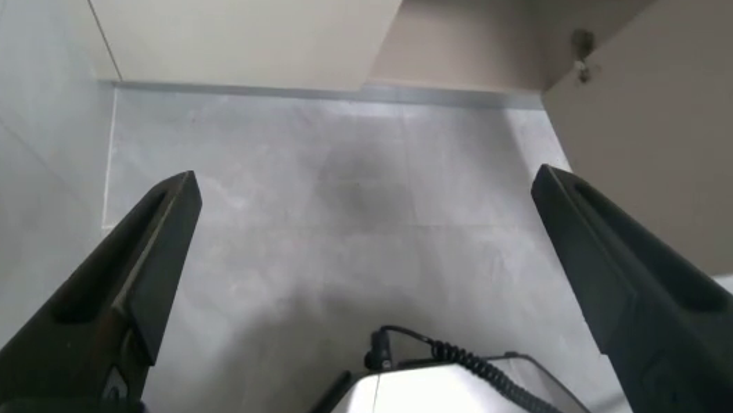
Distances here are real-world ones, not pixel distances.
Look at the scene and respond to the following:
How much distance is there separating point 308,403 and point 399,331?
0.627ft

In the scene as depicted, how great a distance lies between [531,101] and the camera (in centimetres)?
95.7

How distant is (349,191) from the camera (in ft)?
2.791

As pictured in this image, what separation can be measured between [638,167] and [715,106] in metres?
0.137

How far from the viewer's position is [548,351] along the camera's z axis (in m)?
0.848

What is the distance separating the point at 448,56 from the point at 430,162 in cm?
20.7

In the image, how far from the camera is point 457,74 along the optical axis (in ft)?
2.713

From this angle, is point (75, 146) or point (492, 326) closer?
point (75, 146)

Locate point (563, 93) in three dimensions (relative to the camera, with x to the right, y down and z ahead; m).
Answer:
(0.361, -0.208, 0.850)

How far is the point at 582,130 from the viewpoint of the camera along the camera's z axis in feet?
2.683

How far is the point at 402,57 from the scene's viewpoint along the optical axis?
0.811m

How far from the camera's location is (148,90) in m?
0.794

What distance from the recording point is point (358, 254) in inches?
32.00

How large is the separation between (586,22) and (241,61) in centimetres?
58.9

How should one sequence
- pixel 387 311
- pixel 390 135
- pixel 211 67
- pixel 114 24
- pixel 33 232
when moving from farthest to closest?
pixel 390 135
pixel 387 311
pixel 211 67
pixel 114 24
pixel 33 232

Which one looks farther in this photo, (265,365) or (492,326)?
(492,326)

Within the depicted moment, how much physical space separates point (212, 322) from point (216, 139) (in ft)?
1.070

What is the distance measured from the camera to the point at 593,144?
799 millimetres

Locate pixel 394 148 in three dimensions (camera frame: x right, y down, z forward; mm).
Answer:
(53, -114, 906)

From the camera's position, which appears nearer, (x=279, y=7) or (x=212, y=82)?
(x=279, y=7)

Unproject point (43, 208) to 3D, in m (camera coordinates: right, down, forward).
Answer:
(-0.382, 0.003, 0.501)

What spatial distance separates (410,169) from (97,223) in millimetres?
568

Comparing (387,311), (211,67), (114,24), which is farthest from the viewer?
(387,311)
